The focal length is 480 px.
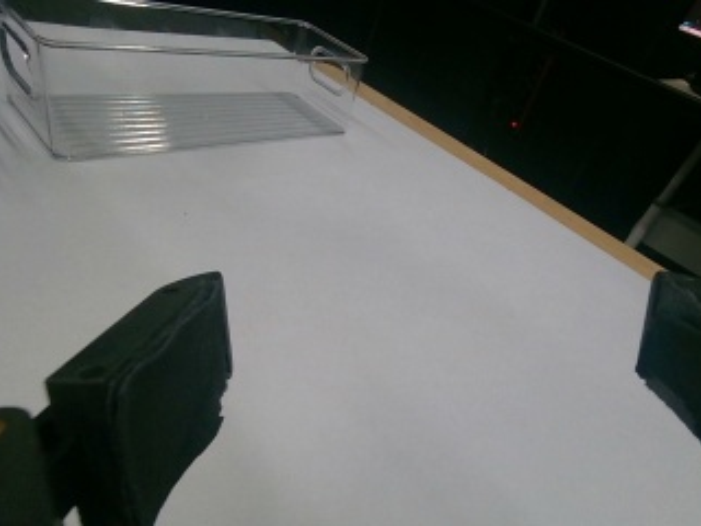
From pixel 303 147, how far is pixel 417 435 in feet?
0.923

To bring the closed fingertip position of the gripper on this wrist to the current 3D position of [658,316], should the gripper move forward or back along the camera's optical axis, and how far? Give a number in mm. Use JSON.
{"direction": "back", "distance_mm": 30}

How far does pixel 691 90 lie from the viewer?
104.8 centimetres

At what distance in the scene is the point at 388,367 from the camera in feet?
0.803

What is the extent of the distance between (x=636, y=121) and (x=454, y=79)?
62.7 cm

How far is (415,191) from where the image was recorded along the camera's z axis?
1.354 feet

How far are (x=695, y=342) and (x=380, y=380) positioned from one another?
175mm

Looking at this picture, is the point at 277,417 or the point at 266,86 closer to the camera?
the point at 277,417

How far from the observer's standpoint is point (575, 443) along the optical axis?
233 millimetres

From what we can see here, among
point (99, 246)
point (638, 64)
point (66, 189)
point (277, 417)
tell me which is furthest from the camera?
point (638, 64)

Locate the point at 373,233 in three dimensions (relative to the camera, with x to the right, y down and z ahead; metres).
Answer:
(0.017, -0.021, 0.342)

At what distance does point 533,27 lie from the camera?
41.72 inches

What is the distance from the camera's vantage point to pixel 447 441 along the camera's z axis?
21.7cm

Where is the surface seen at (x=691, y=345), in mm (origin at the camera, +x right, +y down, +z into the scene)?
(56, 13, 73)

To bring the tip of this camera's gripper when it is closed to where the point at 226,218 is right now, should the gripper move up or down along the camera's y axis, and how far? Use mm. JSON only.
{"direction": "up", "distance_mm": 35}

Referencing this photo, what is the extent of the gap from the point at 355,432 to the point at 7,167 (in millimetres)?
255

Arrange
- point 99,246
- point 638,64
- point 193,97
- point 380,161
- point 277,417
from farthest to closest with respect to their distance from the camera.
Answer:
point 638,64
point 380,161
point 193,97
point 99,246
point 277,417

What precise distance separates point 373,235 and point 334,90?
0.581 ft

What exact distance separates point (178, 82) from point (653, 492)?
1.277 feet

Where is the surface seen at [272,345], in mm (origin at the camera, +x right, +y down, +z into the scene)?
(-37, 40, 238)

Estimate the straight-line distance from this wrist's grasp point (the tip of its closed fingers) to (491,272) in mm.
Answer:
245

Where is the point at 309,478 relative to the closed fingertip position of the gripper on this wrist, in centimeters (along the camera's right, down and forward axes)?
(-3.4, 7.8, 7.7)

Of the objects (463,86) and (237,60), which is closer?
(237,60)

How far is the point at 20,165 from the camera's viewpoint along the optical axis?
0.298 metres

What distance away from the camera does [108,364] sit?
6.4 cm

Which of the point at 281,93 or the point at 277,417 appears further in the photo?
the point at 281,93

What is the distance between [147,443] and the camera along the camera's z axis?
2.64 inches
